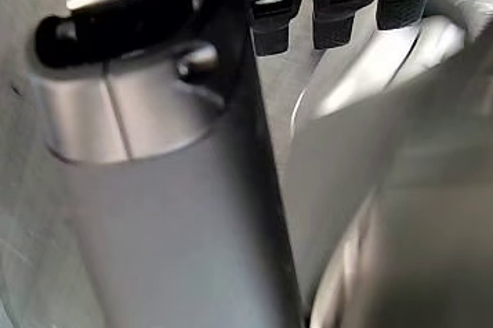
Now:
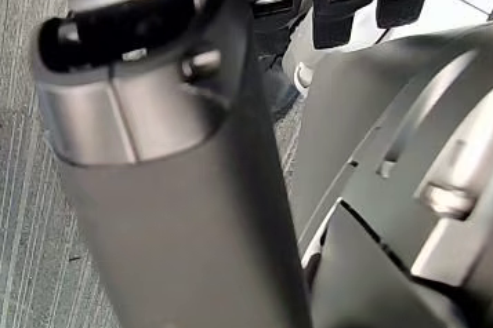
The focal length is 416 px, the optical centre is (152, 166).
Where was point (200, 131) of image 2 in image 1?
moved
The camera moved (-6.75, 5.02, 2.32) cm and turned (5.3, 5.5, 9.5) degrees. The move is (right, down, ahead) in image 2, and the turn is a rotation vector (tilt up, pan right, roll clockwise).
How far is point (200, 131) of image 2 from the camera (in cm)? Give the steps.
Same point in image 1: it moved, so can't triangulate
Estimated depth ~ 5.0 cm
